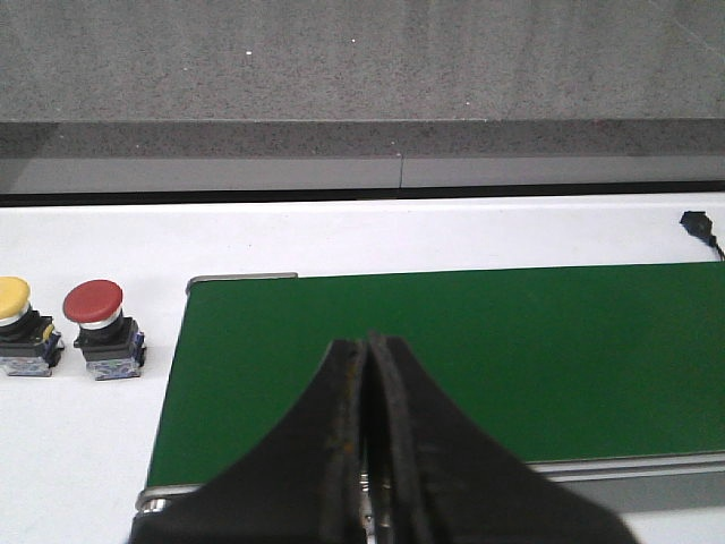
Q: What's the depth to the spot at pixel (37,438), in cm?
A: 38.6 cm
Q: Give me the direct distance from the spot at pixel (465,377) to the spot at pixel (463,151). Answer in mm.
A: 279 mm
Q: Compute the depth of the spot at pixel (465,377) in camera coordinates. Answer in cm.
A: 34.6 cm
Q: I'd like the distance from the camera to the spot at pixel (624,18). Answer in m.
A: 0.736 m
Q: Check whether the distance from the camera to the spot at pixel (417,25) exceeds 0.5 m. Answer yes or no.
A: yes
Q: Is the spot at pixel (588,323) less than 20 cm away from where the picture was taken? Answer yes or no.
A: no
